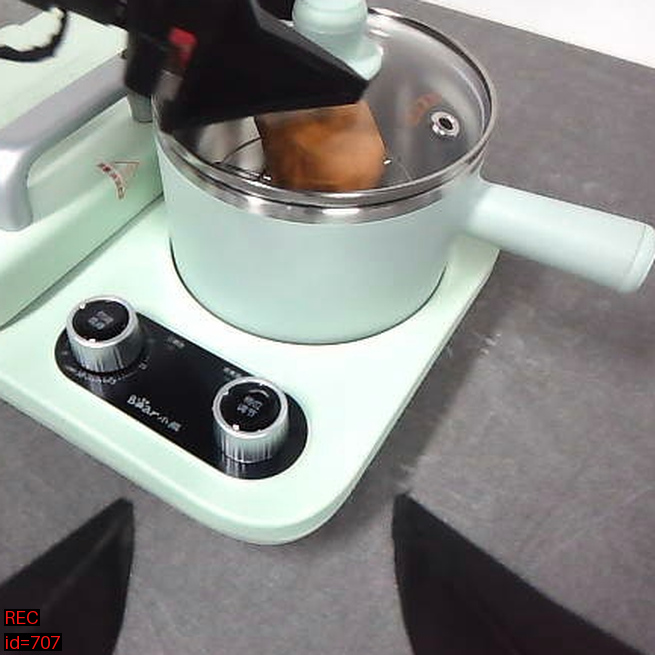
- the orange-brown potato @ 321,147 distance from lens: 314 millimetres.
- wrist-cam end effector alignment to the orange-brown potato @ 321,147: 28 millimetres to the right and 48 millimetres up.
